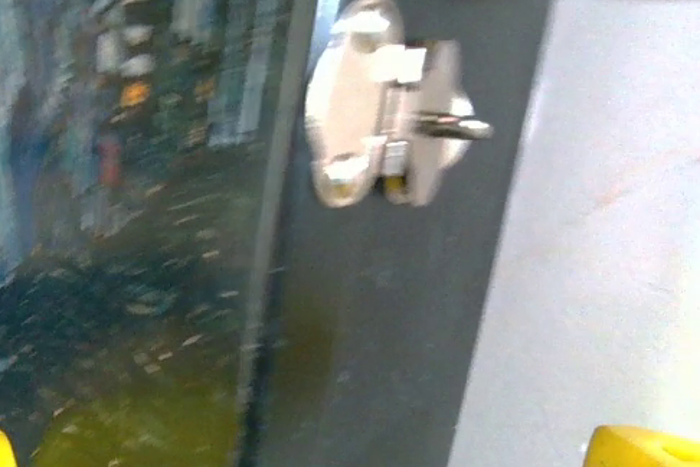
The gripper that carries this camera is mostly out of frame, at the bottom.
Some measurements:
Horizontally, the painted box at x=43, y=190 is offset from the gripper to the left.
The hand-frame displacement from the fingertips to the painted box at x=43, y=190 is 3.9 cm to the left, 4.2 cm up and 1.2 cm forward.
